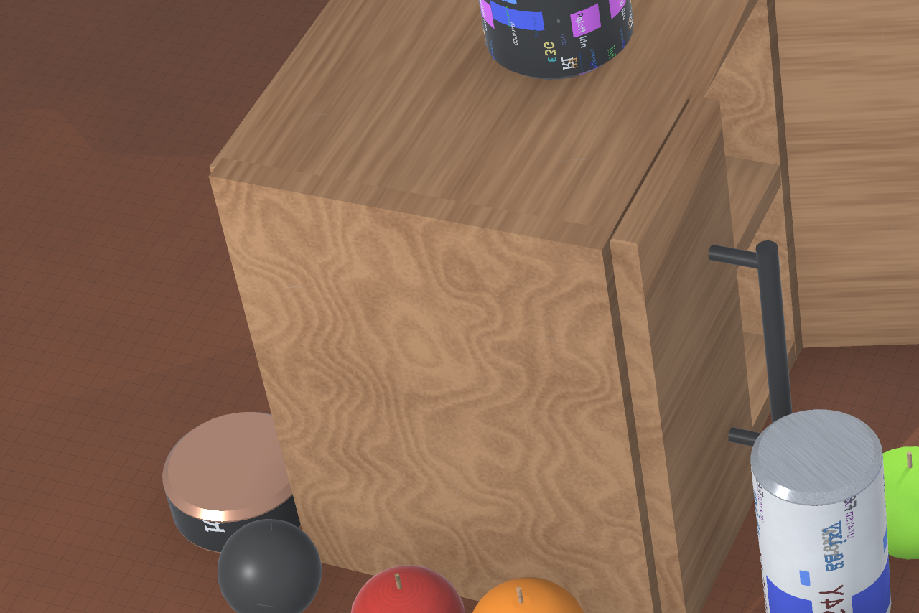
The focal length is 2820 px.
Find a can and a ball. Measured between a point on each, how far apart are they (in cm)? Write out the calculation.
Can: pixel (227, 479), depth ≈ 158.3 cm
Ball: pixel (269, 568), depth ≈ 150.8 cm
Difference in the image plane ≈ 5.2 cm
Depth difference = 158.3 - 150.8 = 7.5 cm
Total distance = √(difference in the image plane² + depth difference²) = √(5.2² + 7.5²) = 9.1 cm
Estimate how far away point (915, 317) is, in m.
1.615
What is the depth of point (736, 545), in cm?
154.0
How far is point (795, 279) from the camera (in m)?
1.606
